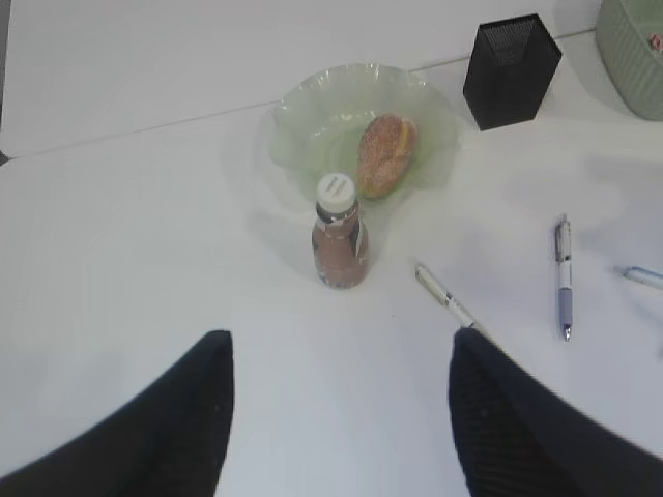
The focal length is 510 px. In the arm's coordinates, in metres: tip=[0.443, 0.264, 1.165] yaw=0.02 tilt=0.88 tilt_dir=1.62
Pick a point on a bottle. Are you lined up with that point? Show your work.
Bottle: at (339, 232)
Spot straight below the gripper: (350, 478)
Offset right in the picture ≈ -0.007 m
Offset up in the picture ≈ 0.189 m
Picture right, in the arm's axes = (cos(yaw), sin(yaw)) = (cos(0.02), sin(0.02)) = (1.000, 0.020)
Picture up, in the arm's axes = (-sin(yaw), cos(yaw)) = (-0.020, 1.000)
Move = offset right * picture right + offset up * picture up = -0.007 * (1.000, 0.020) + 0.189 * (-0.020, 1.000) = (-0.011, 0.189) m
New position = tip + move = (0.443, 0.264) + (-0.011, 0.189) = (0.432, 0.453) m
Length of the move = sqrt((-0.011)^2 + 0.189^2) = 0.189 m
Lined up (within 0.02 m)? 0.189 >= 0.02, so no
